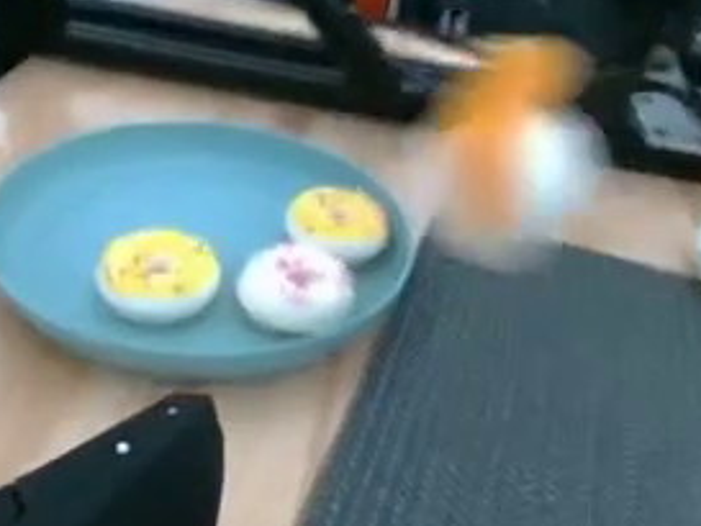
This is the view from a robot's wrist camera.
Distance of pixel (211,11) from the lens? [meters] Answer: 0.598 metres
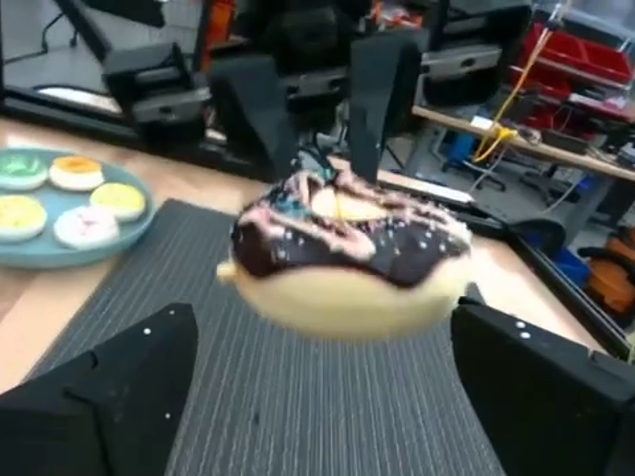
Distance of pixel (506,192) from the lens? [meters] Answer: 3.970 metres
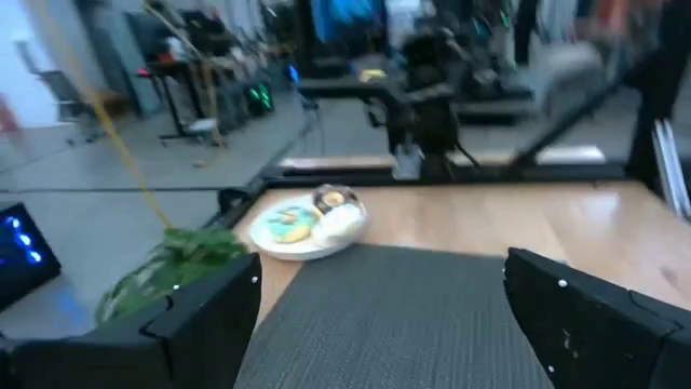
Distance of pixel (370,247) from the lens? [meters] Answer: 0.543 metres
